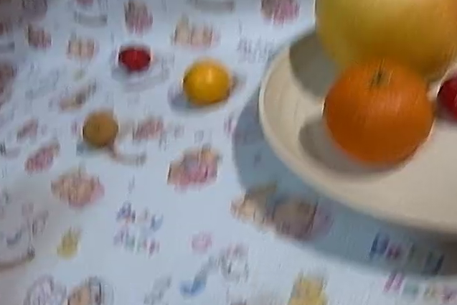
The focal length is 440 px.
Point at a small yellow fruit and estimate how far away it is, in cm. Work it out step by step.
Location: (205, 82)
Edges: (182, 82), (232, 82)
Span in pixels = 232 - 182 = 50 px
Physical span ≈ 3.1 cm
Depth = focal length · physical span / span in pixels = 440 · 3.1 / 50 = 27.3 cm
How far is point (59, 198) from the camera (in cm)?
24.4
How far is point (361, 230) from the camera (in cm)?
18.4
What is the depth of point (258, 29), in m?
0.321
